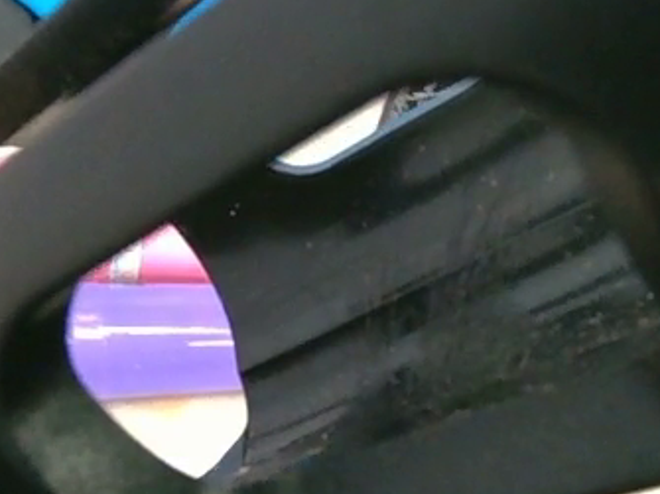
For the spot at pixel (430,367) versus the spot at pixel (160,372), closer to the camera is the spot at pixel (430,367).
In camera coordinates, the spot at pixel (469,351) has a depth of 5.9 centimeters.
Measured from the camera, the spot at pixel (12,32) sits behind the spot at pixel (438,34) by 32.3 centimeters.
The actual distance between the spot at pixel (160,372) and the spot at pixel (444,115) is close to 20.2 centimeters.
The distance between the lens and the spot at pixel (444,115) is 6.7 centimeters.
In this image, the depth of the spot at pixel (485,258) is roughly 6.2 centimeters.
